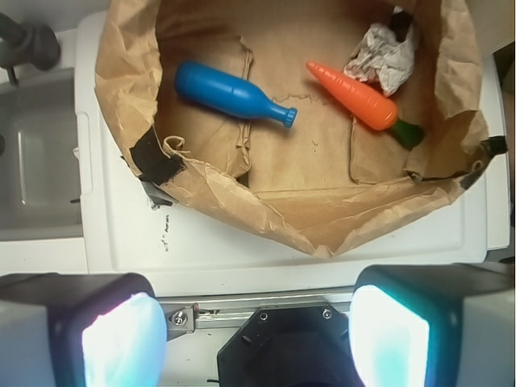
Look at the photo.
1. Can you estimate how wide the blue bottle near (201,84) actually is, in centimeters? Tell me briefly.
Measured across, the blue bottle near (201,84) comes to 3.2 centimeters.
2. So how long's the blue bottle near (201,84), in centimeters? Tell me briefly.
Measured end to end, the blue bottle near (201,84) is approximately 11.5 centimeters.
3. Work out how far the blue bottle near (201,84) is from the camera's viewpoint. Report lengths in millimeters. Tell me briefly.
The blue bottle near (201,84) lies at roughly 235 millimeters from the camera.
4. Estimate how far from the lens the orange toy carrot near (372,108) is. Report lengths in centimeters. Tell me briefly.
The depth of the orange toy carrot near (372,108) is 23.8 centimeters.
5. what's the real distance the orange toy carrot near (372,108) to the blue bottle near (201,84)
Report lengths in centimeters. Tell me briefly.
The orange toy carrot near (372,108) and the blue bottle near (201,84) are 15.6 centimeters apart.
